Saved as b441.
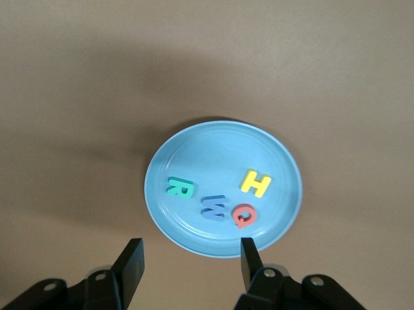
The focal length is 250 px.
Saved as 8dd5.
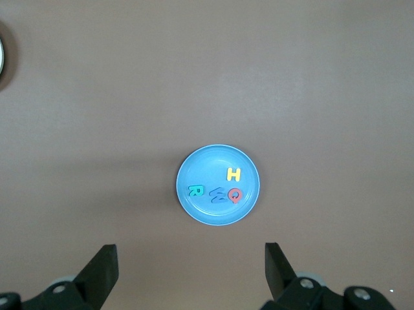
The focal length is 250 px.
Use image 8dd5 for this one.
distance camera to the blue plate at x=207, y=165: 23.9in.
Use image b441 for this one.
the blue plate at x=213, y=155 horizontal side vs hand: Right.
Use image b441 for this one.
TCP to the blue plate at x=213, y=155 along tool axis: 6.3in.
